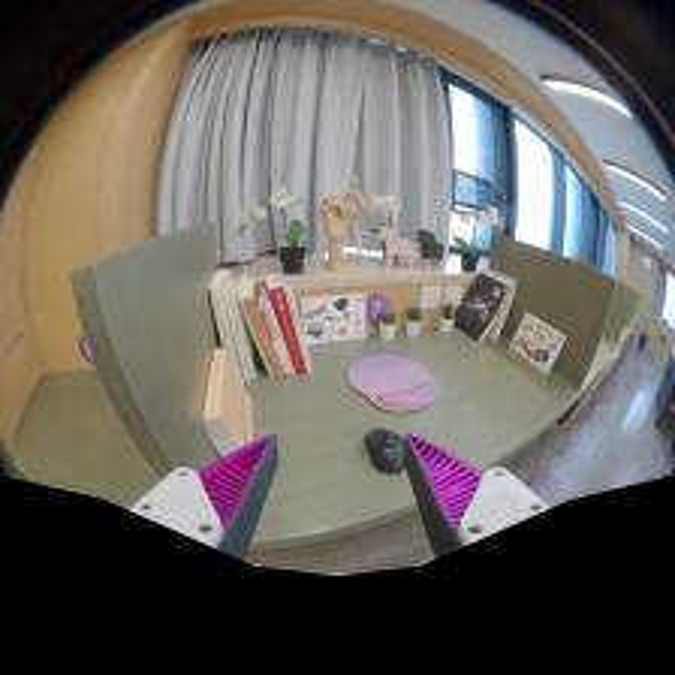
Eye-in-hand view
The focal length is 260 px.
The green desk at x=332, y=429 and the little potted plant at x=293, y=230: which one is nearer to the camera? the green desk
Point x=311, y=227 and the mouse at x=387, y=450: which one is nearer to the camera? the mouse at x=387, y=450
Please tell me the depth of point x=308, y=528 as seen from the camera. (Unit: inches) 13.0 in
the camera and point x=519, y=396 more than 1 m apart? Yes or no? no
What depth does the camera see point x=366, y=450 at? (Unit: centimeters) 48.3 cm
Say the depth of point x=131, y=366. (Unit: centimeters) 14.4 cm
